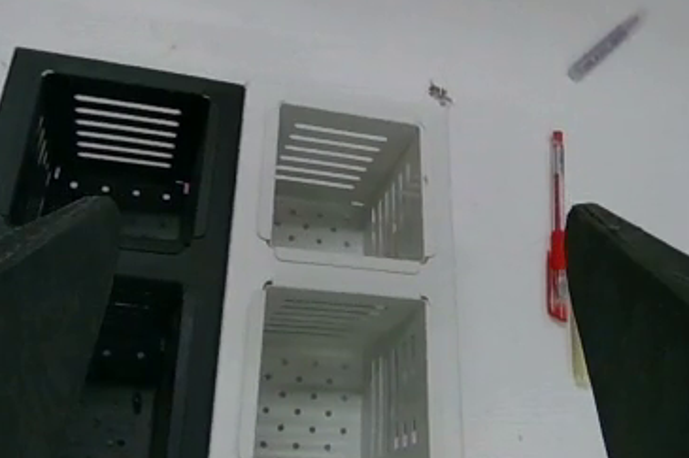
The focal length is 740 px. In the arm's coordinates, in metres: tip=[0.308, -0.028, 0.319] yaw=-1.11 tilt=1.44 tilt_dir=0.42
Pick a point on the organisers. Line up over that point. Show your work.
Organisers: at (344, 274)
Going straight down, the gripper lands at: (216, 392)
Error right in the image ~ 0.052 m
Error up in the image ~ 0.055 m
Image right, in the arm's axes = (cos(yaw), sin(yaw)) = (cos(-1.11), sin(-1.11)) = (0.445, -0.896)
Image up, in the arm's axes = (-sin(yaw), cos(yaw)) = (0.896, 0.445)
Move = error right * image right + error up * image up = 0.052 * (0.445, -0.896) + 0.055 * (0.896, 0.445) = (0.072, -0.022) m
New position = tip + move = (0.308, -0.028) + (0.072, -0.022) = (0.380, -0.050) m
Length of the move = sqrt(0.072**2 + (-0.022)**2) = 0.075 m
Lined up to begin with (within 0.02 m)? 0.075 >= 0.02, so no
